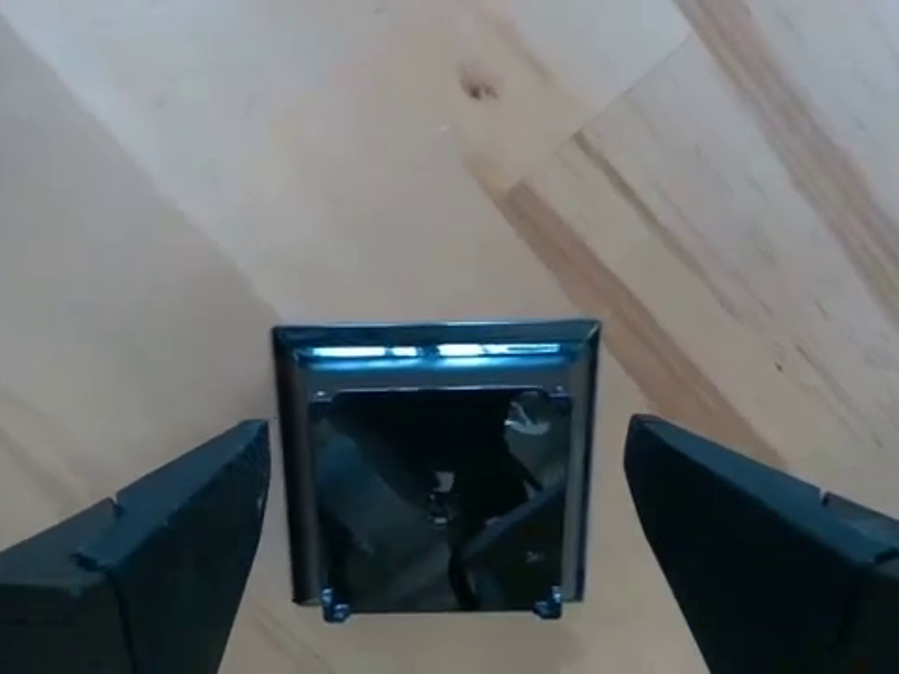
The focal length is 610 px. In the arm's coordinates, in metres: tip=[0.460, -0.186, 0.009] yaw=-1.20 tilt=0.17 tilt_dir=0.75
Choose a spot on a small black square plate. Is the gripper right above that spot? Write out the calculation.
Small black square plate: pixel (435, 410)
Where the gripper would land: (457, 435)
Offset right in the image ~ -0.004 m
Offset up in the image ~ 0.005 m
Image right, in the arm's axes = (cos(yaw), sin(yaw)) = (cos(-1.20), sin(-1.20)) = (0.362, -0.932)
Image up, in the arm's axes = (-sin(yaw), cos(yaw)) = (0.932, 0.362)
Move = offset right * image right + offset up * image up = -0.004 * (0.362, -0.932) + 0.005 * (0.932, 0.362) = (0.003, 0.006) m
Goal = tip + move = (0.460, -0.186) + (0.003, 0.006) = (0.463, -0.180) m
Distance to move = sqrt(0.003**2 + 0.006**2) = 0.007 m
Lined up (within 0.02 m)? 0.007 < 0.02, so yes
